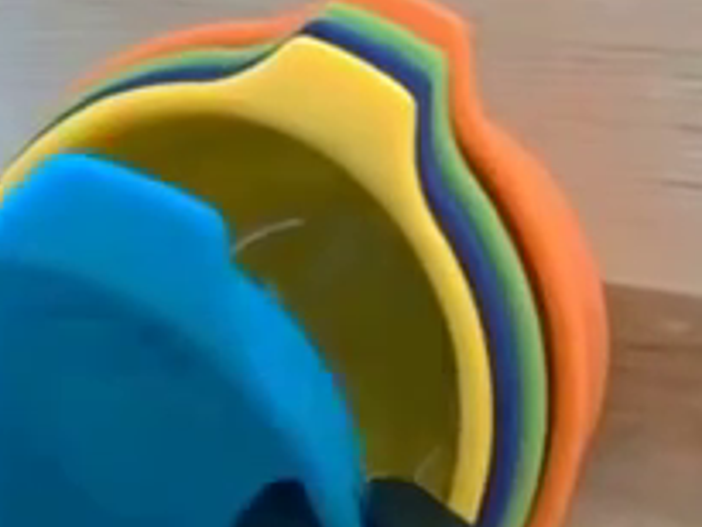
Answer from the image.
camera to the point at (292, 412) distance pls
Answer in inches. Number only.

4

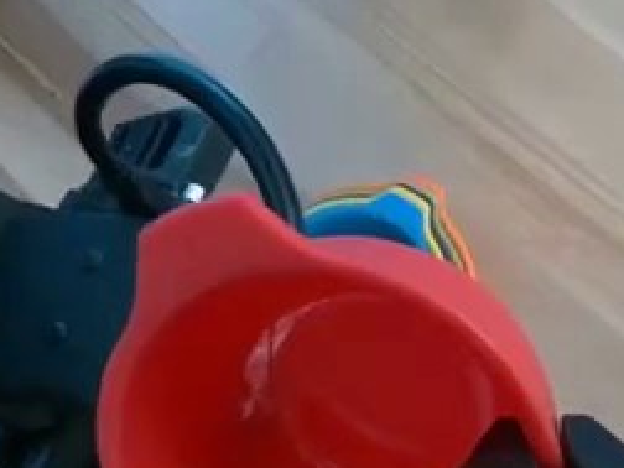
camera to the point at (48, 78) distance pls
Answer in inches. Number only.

17

